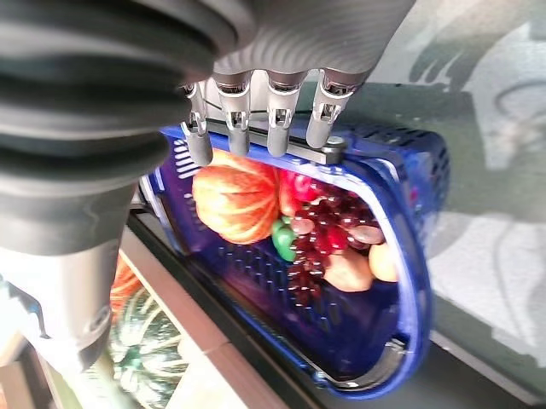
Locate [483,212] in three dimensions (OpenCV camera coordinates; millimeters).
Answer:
(390, -9, 473)

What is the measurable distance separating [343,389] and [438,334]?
1.456ft

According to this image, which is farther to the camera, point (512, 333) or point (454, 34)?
point (512, 333)

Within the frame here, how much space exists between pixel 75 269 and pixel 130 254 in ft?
1.791

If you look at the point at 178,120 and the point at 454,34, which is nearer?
the point at 178,120

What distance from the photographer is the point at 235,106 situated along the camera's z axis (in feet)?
0.459

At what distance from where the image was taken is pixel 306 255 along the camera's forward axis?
1.374 feet

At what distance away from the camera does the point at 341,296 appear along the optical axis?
0.442 metres

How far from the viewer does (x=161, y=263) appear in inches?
21.99

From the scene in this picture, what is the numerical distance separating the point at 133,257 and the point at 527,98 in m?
0.701

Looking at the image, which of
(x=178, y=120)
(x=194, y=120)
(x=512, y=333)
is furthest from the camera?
(x=512, y=333)

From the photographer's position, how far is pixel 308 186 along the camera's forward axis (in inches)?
15.15

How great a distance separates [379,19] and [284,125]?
0.088 metres

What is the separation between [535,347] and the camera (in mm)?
506

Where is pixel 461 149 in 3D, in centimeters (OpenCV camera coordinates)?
(33.5, -11.3, 45.0)

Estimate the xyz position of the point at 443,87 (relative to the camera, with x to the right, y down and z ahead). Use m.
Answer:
(0.292, -0.207, 0.431)

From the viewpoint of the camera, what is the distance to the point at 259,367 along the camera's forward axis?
39.9 cm

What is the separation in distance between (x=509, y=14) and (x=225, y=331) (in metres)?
0.615

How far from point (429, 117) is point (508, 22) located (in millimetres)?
147

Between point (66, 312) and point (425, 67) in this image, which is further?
point (425, 67)

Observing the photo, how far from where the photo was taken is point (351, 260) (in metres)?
0.429

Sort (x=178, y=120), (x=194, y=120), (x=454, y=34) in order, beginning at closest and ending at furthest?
(x=178, y=120) < (x=194, y=120) < (x=454, y=34)

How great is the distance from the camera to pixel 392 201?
0.631 feet
